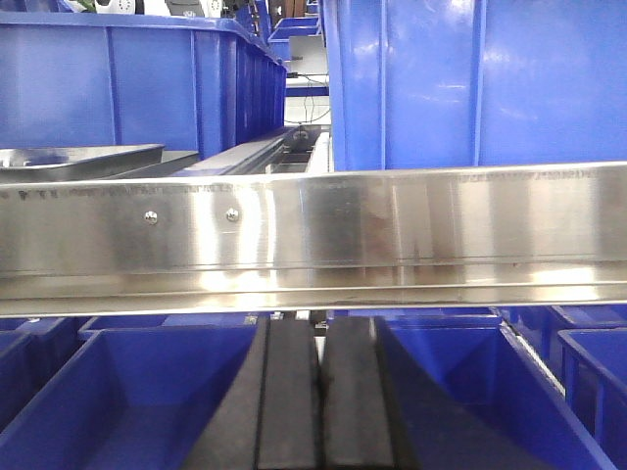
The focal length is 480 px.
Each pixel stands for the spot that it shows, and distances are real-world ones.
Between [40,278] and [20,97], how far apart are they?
34.9cm

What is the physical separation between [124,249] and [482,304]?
0.24 m

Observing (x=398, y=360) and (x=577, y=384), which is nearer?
(x=398, y=360)

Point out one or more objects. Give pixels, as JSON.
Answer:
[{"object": "silver tray", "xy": [78, 160]}]

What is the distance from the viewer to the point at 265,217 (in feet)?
1.06

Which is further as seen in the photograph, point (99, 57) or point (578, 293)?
point (99, 57)

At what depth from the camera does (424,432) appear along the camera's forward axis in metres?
0.07

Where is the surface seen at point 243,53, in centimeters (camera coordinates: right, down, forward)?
(-8.8, -21.4, 63.0)

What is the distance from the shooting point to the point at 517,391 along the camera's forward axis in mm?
848

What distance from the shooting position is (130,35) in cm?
56.3

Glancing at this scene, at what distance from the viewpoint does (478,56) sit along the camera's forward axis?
327 millimetres

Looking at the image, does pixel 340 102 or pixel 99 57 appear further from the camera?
pixel 99 57

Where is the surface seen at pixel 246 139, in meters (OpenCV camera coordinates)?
(-0.092, -0.113, 0.691)

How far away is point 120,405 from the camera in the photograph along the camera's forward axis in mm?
914

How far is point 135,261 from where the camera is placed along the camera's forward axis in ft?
1.10

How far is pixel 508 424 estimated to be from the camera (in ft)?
2.66

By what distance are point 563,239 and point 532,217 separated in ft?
0.09

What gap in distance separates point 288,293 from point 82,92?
40.5 cm
